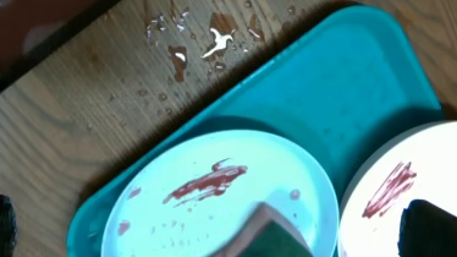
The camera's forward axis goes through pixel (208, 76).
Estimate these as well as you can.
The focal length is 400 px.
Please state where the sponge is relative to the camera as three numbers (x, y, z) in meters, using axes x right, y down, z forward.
(0.046, 0.134, 0.303)
